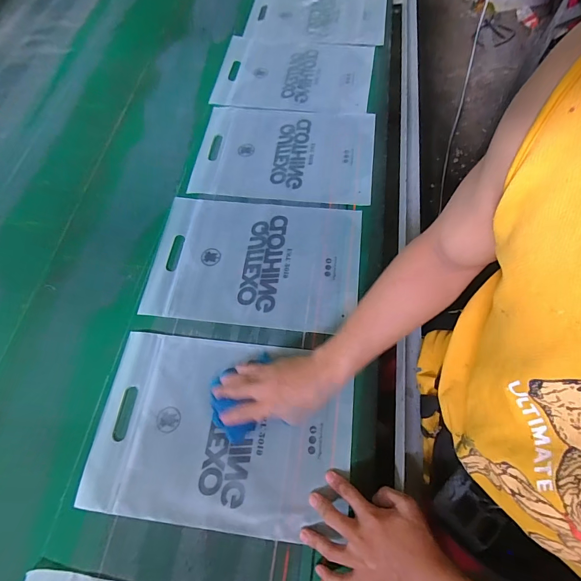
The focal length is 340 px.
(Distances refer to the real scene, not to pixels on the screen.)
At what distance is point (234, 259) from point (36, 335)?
347mm

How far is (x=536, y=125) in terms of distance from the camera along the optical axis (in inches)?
7.68

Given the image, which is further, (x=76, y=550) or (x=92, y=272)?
(x=92, y=272)

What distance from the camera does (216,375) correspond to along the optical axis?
53.1 centimetres

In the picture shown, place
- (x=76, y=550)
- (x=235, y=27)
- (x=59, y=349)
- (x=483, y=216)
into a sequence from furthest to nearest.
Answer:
1. (x=235, y=27)
2. (x=59, y=349)
3. (x=76, y=550)
4. (x=483, y=216)

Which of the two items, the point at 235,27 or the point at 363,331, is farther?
the point at 235,27

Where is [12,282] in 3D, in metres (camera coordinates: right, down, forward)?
(-0.497, -0.014, 0.609)

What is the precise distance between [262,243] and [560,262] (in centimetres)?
47.6

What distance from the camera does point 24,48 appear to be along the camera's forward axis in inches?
35.25

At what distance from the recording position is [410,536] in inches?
14.85

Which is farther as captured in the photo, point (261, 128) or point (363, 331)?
point (261, 128)

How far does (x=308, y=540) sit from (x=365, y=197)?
562 millimetres

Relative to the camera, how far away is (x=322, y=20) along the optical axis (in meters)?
0.89

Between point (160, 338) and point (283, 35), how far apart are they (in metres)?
0.81

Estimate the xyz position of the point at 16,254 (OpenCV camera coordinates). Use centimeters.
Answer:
(-51.4, -6.8, 63.8)

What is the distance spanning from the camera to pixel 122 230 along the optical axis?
0.67m

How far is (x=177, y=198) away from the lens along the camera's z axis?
679 mm

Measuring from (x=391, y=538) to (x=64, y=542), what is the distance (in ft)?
1.37

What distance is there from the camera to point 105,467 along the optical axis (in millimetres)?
485

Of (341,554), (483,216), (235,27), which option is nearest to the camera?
(483,216)

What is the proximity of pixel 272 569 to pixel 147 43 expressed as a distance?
1.11 metres

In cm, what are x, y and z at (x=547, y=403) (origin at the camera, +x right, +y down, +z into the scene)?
(19.0, 8.3, 25.2)

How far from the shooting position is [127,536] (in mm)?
445
